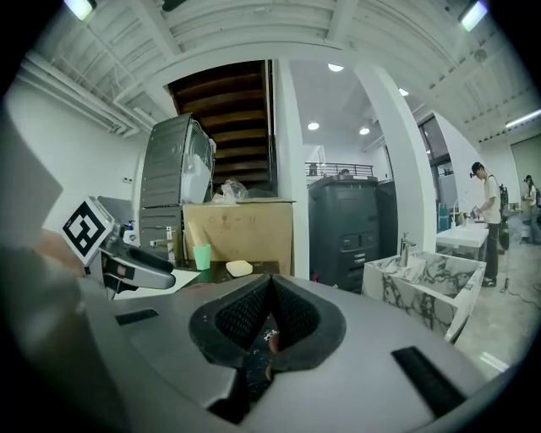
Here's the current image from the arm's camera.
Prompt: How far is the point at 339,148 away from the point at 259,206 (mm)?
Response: 6101 mm.

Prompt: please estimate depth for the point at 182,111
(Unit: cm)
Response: 129.0 cm.

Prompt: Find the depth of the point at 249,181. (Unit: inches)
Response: 96.2 in.

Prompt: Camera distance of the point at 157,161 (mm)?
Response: 829 mm.

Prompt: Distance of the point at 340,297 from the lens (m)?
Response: 0.063 m.

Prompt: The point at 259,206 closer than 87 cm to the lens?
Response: Yep.

